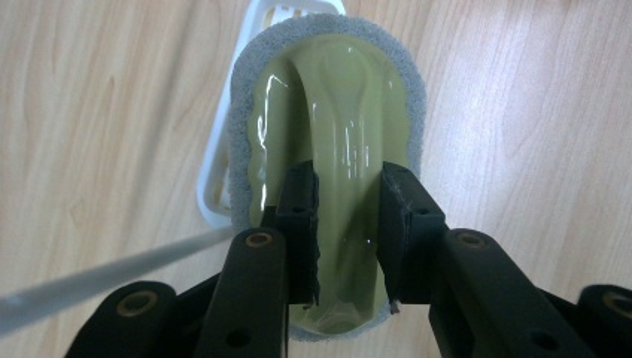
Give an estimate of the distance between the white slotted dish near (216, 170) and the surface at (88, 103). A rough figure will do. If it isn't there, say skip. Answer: They're about 0.11 m apart.
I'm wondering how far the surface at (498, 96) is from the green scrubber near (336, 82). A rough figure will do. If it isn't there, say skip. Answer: 0.16 m or so.
